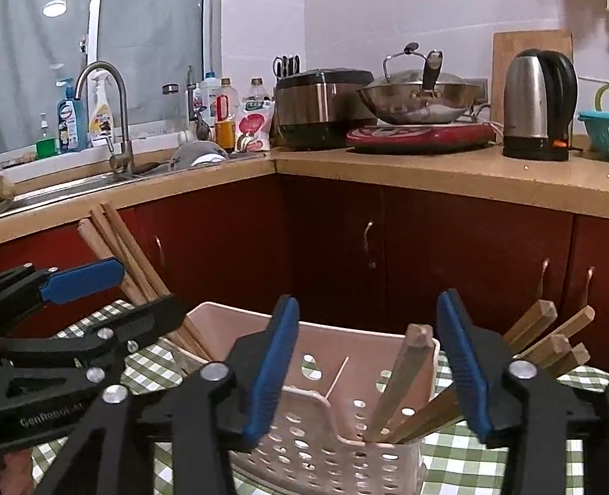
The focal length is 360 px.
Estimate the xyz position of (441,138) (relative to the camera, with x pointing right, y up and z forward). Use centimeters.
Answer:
(28.9, 23.3, 69.1)

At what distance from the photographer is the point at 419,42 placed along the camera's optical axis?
3.441 ft

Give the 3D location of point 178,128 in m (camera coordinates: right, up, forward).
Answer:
(-0.540, 0.477, 1.351)

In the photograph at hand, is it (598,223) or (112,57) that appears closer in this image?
(598,223)

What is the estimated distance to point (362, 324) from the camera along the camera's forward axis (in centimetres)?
83.4

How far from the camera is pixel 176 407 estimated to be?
75mm

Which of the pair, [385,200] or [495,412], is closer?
[495,412]

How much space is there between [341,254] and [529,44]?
0.808 metres

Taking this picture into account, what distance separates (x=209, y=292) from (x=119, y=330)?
76.2 cm

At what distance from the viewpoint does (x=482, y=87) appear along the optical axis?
0.925m

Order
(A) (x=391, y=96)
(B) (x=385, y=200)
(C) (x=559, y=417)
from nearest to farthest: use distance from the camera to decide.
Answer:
(C) (x=559, y=417) < (B) (x=385, y=200) < (A) (x=391, y=96)

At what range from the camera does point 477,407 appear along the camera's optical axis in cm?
7.0

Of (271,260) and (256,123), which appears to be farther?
(256,123)

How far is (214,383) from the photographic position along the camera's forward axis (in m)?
0.083

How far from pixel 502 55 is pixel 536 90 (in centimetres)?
40.8

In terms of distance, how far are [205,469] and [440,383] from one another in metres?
0.358

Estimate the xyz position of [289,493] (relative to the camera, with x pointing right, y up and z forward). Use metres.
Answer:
(-0.023, -0.208, 0.247)

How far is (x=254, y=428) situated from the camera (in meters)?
0.075

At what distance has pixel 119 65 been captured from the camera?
1206mm

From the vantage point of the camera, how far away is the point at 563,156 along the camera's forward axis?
21.42 inches

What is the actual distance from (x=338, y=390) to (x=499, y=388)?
19.3 cm

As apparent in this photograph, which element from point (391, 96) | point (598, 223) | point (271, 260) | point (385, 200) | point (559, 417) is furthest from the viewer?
point (271, 260)

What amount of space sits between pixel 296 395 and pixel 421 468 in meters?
0.151
